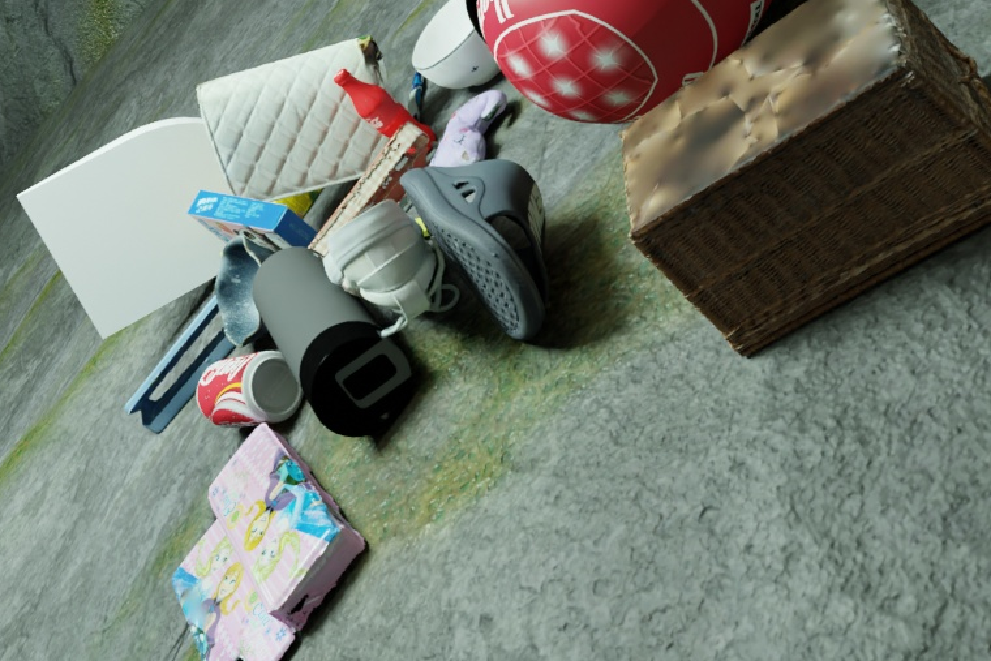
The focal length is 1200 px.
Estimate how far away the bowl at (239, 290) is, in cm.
120.7
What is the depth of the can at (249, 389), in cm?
109.3
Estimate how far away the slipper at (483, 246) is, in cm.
91.2
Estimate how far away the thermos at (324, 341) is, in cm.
102.2
